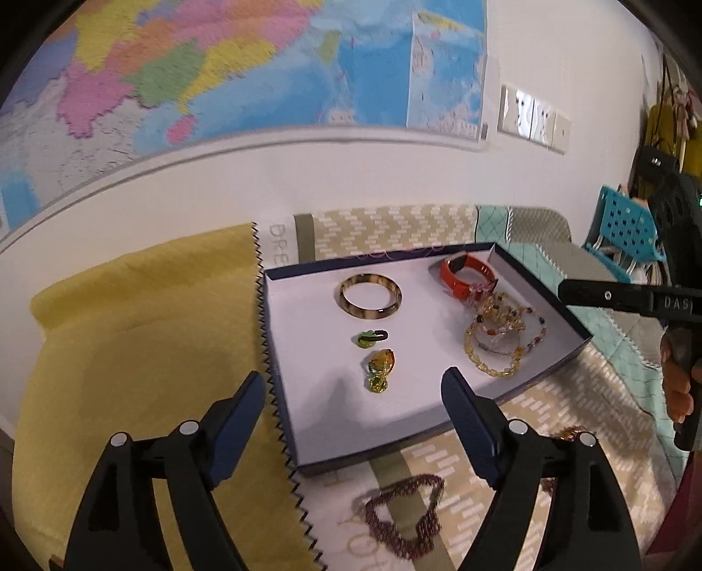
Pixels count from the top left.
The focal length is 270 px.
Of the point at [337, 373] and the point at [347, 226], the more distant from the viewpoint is the point at [347, 226].
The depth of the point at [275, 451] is 15 cm.
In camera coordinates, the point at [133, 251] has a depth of 26 cm.
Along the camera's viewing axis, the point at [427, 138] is 31 cm out.
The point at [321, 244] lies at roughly 33 cm from the camera.
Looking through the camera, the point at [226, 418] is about 8 cm away.
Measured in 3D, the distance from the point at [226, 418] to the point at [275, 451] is 10 cm.
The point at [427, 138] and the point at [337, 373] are 32 cm apart.
